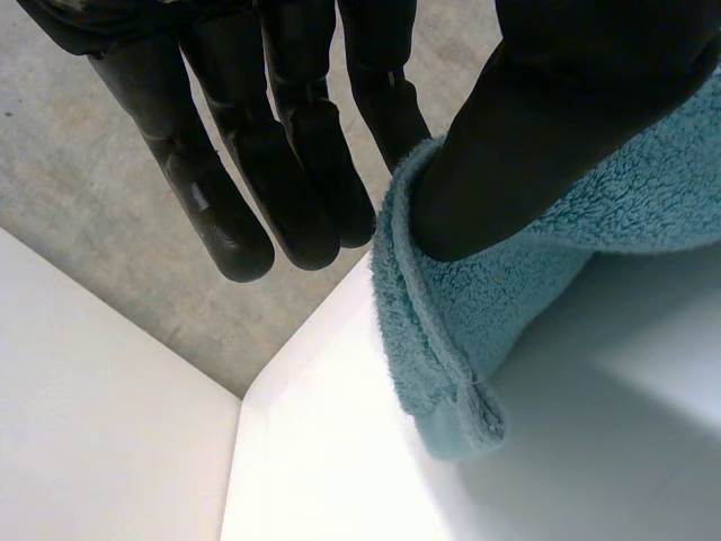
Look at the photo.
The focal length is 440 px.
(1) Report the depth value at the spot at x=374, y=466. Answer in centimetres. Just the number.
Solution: 30.8
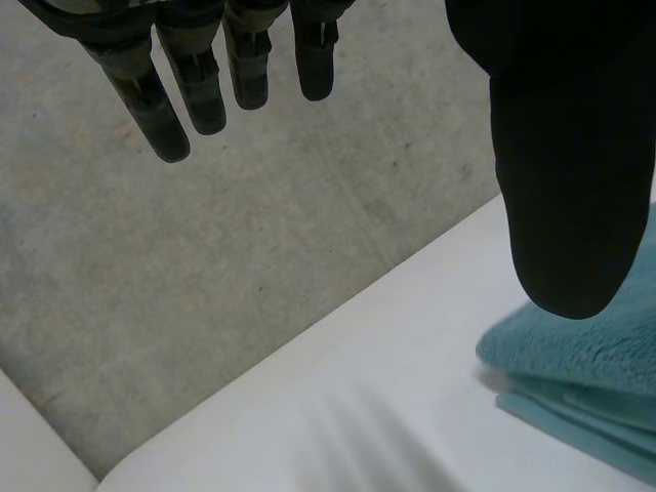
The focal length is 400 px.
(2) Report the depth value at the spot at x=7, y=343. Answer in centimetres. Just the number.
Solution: 56.3
